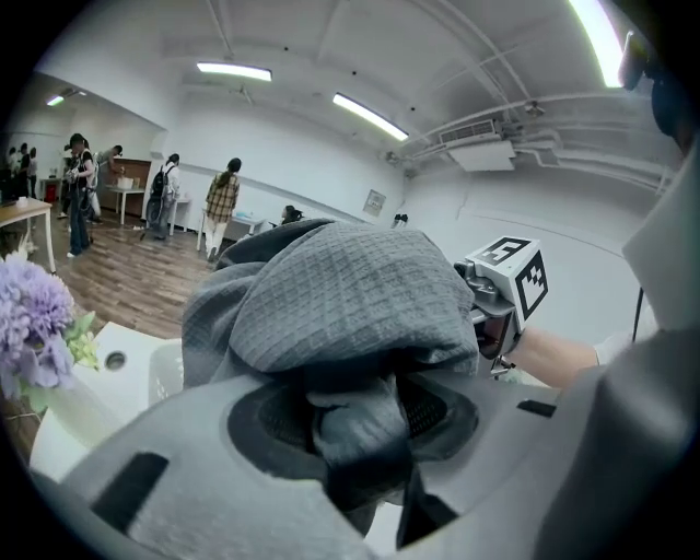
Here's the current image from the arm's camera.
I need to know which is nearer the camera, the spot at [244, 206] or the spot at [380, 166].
the spot at [244, 206]
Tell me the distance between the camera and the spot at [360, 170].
11.0 ft
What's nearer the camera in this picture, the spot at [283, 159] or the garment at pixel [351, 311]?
the garment at pixel [351, 311]
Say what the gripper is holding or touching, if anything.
Grey textured fabric
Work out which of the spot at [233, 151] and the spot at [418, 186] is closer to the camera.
the spot at [233, 151]
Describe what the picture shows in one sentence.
A fisheye view of a white-walled room with a wood-look floor, where a bundle of grey textured fabric is in front of the camera, purple flowers are at the left, a cube with black-and-white markers is at the right, and several people stand near tables in the background.
